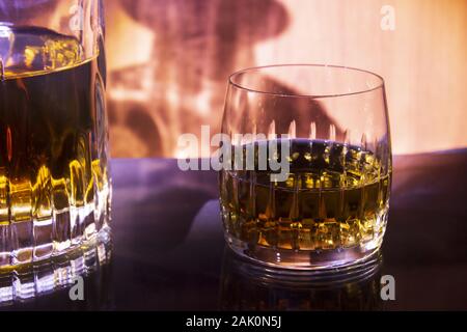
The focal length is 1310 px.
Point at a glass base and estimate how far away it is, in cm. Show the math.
Pixel: (305, 255)
Edges: (231, 249), (373, 256)
Span in pixels = √((373 - 231)² + (256 - 249)²) = 142 px
True span ≈ 6.9 cm
Depth = focal length · true span / span in pixels = 1310 · 6.9 / 142 = 63.7 cm
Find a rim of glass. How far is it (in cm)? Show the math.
Pixel: (303, 94)
Edges: (228, 78), (382, 82)
Span in pixels = √((382 - 228)² + (82 - 78)²) = 154 px
True span ≈ 7.6 cm
Depth = focal length · true span / span in pixels = 1310 · 7.6 / 154 = 64.6 cm
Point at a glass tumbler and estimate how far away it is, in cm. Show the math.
Pixel: (304, 166)
Edges: (304, 66), (306, 268)
Span in pixels = √((306 - 304)² + (268 - 66)²) = 202 px
True span ≈ 9.9 cm
Depth = focal length · true span / span in pixels = 1310 · 9.9 / 202 = 64.2 cm
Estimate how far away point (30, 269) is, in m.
0.646
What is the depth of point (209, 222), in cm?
72.0
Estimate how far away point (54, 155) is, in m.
0.641
